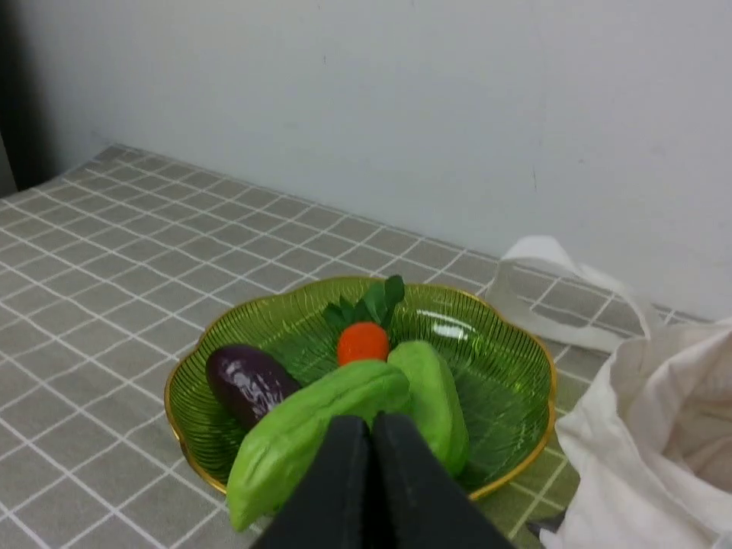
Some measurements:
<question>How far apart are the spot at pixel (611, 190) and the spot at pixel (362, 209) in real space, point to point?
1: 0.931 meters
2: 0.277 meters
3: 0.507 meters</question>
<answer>2</answer>
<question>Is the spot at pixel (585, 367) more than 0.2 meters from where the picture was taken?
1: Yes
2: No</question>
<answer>1</answer>
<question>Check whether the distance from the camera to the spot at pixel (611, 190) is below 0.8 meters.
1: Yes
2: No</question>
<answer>1</answer>
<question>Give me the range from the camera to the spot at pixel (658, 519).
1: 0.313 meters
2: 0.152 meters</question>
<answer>1</answer>
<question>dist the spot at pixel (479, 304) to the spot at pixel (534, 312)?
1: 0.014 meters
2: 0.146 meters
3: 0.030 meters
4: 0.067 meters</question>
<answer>4</answer>
